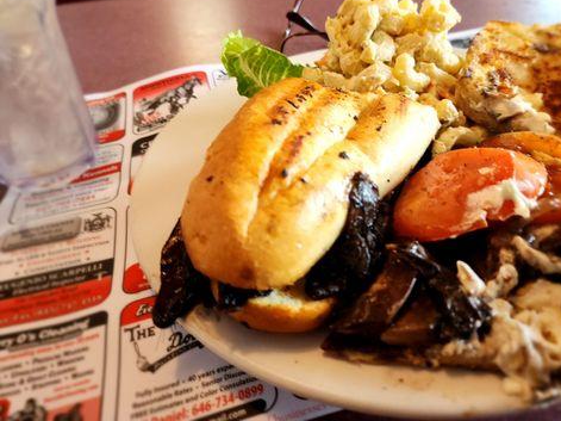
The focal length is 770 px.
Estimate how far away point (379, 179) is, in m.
0.36
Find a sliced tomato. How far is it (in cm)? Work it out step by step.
Position in the image: (467, 192)
Endpoints: (394, 216), (544, 168)
Size in the image = sqrt((544 - 394)^2 + (216 - 168)^2) = 157 px
Physical size ≈ 7.2 cm
Depth = focal length * physical size / size in the image = 770 * 7.2 / 157 = 35.3 cm
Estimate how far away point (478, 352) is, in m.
0.31
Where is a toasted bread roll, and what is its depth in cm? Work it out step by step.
Position in the image: (293, 177)
Endpoints: (191, 258), (400, 96)
Size in the image = sqrt((400 - 191)^2 + (258 - 96)^2) = 264 px
Physical size ≈ 11.6 cm
Depth = focal length * physical size / size in the image = 770 * 11.6 / 264 = 33.8 cm
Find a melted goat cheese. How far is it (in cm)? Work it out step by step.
Position in the image: (496, 202)
Endpoints: (466, 210), (535, 200)
Size in the image = sqrt((535 - 466)^2 + (210 - 200)^2) = 70 px
Physical size ≈ 3.1 cm
Depth = focal length * physical size / size in the image = 770 * 3.1 / 70 = 34.1 cm
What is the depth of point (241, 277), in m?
0.32
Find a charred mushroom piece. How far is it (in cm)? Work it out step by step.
Position in the image: (353, 246)
Endpoints: (330, 296), (376, 187)
Size in the image = sqrt((376 - 330)^2 + (296 - 187)^2) = 118 px
Physical size ≈ 5.2 cm
Depth = focal length * physical size / size in the image = 770 * 5.2 / 118 = 33.9 cm
